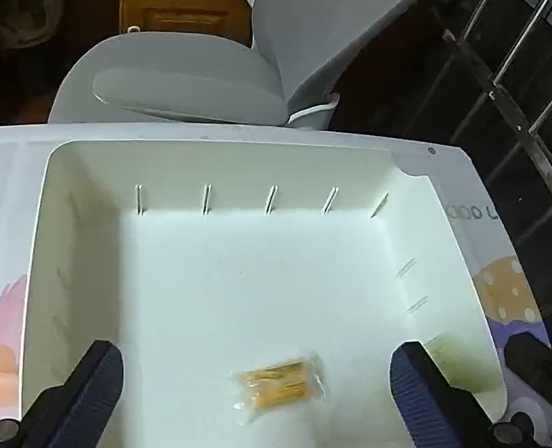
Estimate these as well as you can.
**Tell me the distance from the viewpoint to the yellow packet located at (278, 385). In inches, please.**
It's roughly 12 in from the lens.

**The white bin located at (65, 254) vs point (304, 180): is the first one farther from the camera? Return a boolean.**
False

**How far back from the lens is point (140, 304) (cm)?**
It's 32 cm away.

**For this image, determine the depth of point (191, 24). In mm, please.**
973 mm.

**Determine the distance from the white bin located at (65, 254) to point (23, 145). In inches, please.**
Roughly 7 in in a straight line.

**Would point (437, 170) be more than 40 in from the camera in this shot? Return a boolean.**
False

